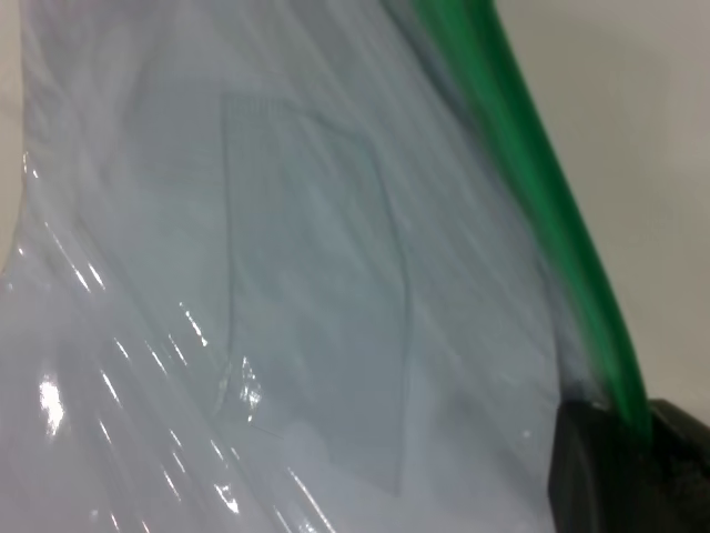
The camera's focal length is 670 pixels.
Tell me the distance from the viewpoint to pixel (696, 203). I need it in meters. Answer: Pixel (696, 203) sits about 0.230 m away.
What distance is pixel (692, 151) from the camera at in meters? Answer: It's 0.234 m away.
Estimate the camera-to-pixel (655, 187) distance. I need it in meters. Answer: Looks like 0.232 m.
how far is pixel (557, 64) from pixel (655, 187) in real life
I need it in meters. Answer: Roughly 0.056 m in a straight line.
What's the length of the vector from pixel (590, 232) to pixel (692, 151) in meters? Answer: Close to 0.045 m.
